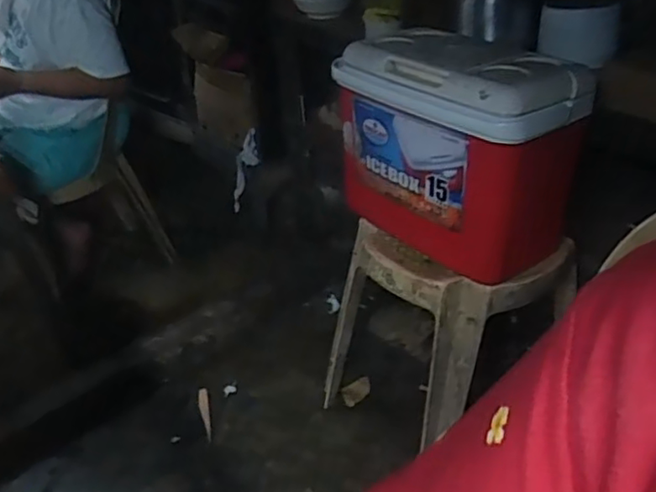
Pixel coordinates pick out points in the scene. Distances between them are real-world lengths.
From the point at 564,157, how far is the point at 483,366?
1.763 ft

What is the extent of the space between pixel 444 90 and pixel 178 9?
45.51 inches

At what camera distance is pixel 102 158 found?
165.4cm

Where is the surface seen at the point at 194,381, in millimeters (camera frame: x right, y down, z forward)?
(-295, 300, 1352)

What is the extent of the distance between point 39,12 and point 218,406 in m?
0.987

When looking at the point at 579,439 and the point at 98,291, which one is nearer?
the point at 579,439

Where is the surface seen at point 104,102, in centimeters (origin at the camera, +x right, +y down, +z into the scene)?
(-56.6, -36.5, 155.1)

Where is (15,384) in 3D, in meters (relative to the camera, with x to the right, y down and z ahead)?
(-0.829, 0.366, 1.624)

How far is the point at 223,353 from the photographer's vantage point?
139.3cm

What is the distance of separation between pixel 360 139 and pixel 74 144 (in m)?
0.859

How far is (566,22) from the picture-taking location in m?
1.093

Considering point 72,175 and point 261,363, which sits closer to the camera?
point 261,363

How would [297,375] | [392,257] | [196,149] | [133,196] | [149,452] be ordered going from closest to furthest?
[392,257]
[149,452]
[297,375]
[133,196]
[196,149]

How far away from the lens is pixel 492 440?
21.7cm

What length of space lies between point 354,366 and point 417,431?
8.01 inches

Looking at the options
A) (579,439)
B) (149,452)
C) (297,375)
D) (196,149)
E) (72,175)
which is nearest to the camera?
(579,439)

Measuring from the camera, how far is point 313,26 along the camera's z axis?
151.5cm

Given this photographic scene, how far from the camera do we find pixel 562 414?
183mm

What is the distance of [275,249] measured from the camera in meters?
2.140

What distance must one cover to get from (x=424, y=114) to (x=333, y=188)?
3.111ft

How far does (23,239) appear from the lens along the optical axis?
1.549 metres

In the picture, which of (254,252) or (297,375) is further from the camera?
(254,252)

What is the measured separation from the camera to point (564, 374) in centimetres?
18.6
